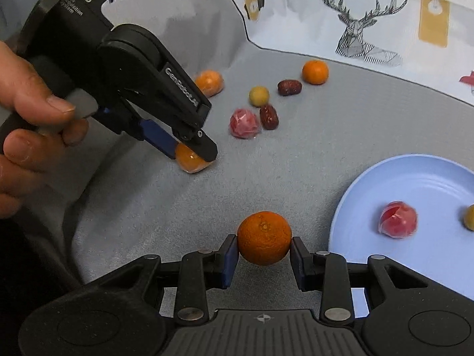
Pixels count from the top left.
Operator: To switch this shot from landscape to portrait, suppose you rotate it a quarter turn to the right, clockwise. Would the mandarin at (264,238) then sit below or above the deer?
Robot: Above.
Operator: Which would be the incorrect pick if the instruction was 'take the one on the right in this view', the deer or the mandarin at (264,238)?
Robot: The mandarin.
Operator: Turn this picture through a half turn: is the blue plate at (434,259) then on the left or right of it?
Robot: Left.
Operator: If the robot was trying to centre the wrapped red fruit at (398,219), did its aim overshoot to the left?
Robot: Yes.
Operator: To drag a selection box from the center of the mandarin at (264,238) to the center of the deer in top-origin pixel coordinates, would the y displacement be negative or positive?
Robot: Negative.
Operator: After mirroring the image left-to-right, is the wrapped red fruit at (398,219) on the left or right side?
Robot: Left.
